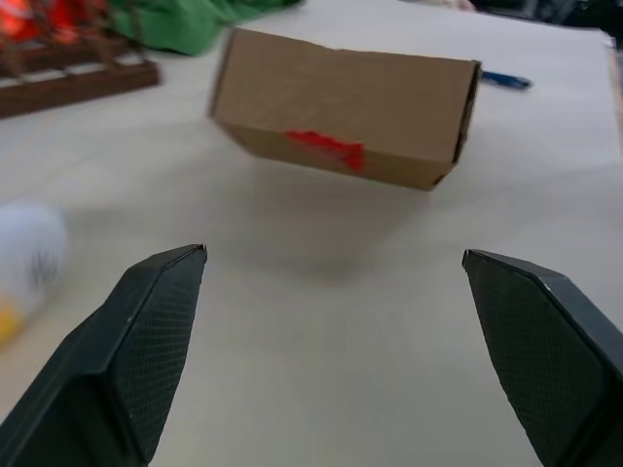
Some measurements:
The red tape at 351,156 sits 23 cm from the camera.
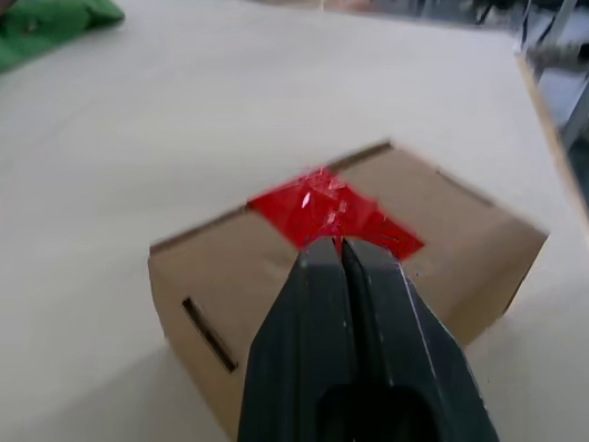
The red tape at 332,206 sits 17 cm from the camera.
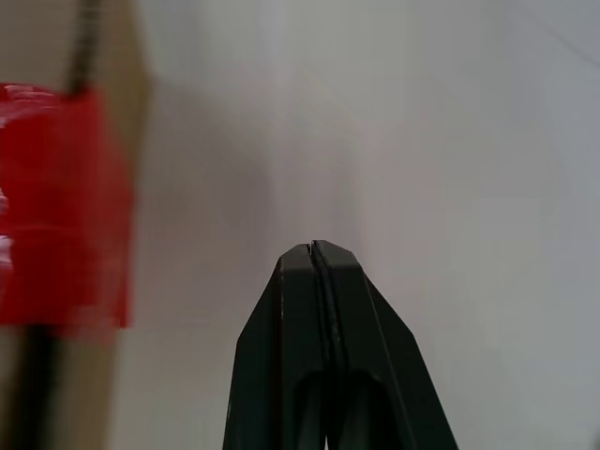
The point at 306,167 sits 14 cm from the camera.
